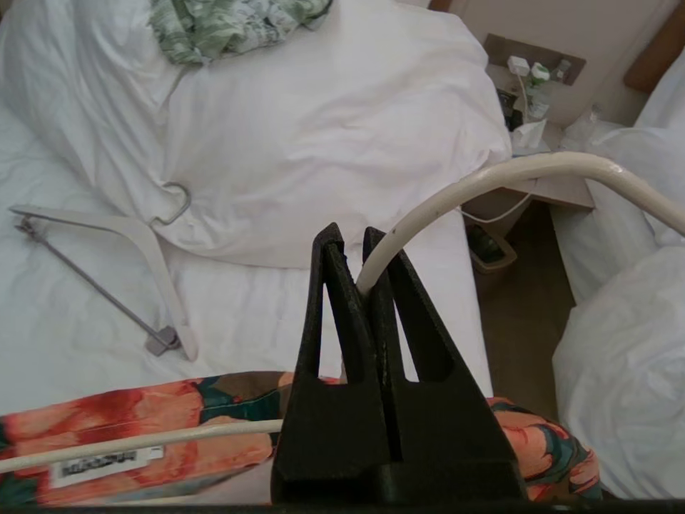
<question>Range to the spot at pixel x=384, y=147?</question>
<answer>84.0 cm.</answer>
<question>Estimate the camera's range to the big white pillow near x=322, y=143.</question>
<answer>Around 79.4 cm.</answer>
